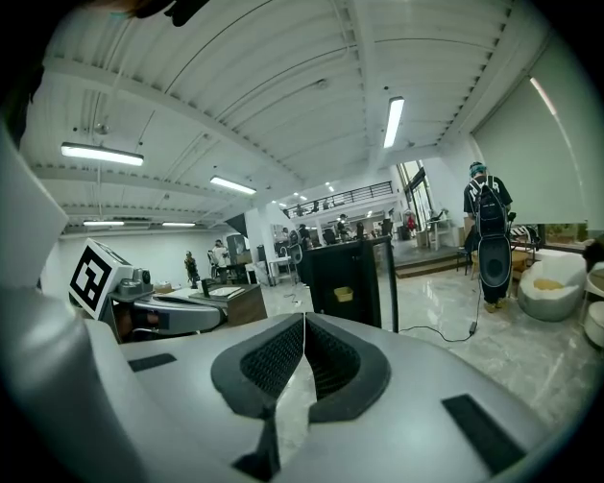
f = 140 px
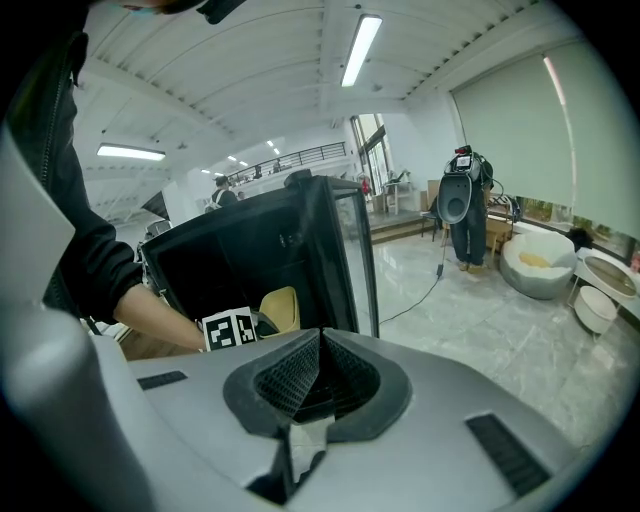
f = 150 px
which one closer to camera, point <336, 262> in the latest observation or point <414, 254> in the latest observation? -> Point <336, 262> in the latest observation is closest.
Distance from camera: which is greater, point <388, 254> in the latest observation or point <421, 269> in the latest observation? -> Point <388, 254> in the latest observation lies farther out.
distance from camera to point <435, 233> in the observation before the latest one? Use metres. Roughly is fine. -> Point <435, 233> in the observation before the latest one sits about 3.0 m away.
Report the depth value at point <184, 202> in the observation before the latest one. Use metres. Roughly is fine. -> 3.5 m or so.
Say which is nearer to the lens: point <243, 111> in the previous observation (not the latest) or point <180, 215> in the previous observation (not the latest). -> The closer one is point <243, 111> in the previous observation (not the latest).
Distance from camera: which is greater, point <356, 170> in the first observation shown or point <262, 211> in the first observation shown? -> Point <262, 211> in the first observation shown is further away.
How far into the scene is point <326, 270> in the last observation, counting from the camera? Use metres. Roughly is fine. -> Roughly 0.3 m from the viewpoint.
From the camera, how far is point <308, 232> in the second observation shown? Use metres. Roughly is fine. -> Estimated at 0.3 m.
